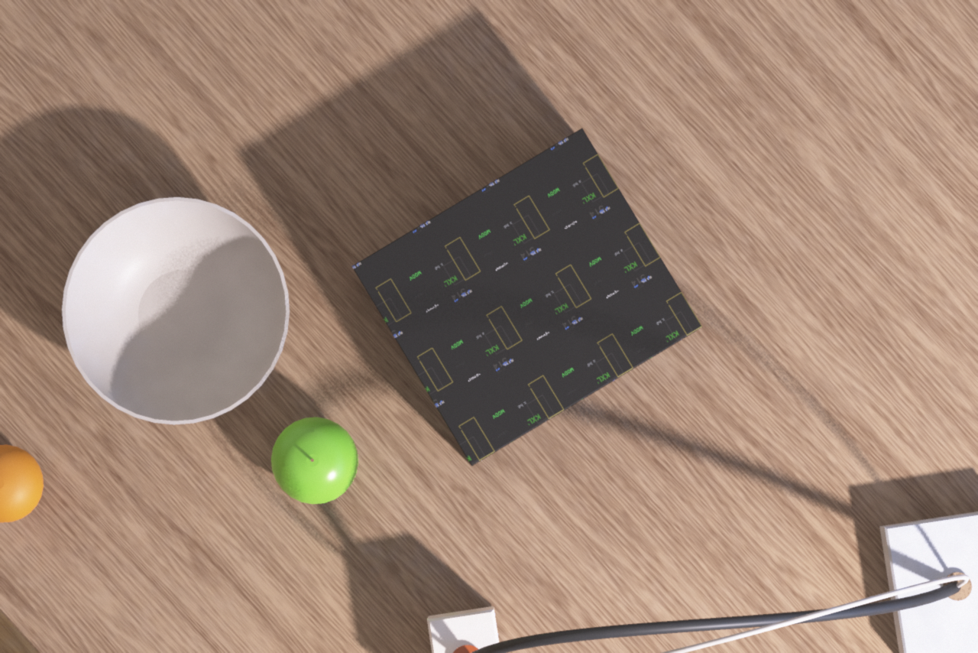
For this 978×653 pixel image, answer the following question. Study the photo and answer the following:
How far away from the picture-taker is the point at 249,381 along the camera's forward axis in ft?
9.051

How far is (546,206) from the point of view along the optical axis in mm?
2719

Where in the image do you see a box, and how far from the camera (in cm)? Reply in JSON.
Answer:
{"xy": [526, 297], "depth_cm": 271.6}

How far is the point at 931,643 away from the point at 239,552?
60.1cm

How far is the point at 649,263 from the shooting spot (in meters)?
2.717

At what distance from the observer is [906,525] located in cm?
275.8

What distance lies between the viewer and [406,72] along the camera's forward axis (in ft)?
9.238

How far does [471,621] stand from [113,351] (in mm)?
390

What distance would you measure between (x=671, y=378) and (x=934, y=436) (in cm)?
23.5

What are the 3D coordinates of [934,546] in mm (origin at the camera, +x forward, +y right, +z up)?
(2757, 381, -188)

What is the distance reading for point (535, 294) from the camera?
2.716m

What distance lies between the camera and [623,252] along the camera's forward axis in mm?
2718

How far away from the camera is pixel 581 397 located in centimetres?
271.2

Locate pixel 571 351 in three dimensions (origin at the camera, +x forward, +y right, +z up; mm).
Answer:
(2714, 70, -21)

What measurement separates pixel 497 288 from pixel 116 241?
334mm
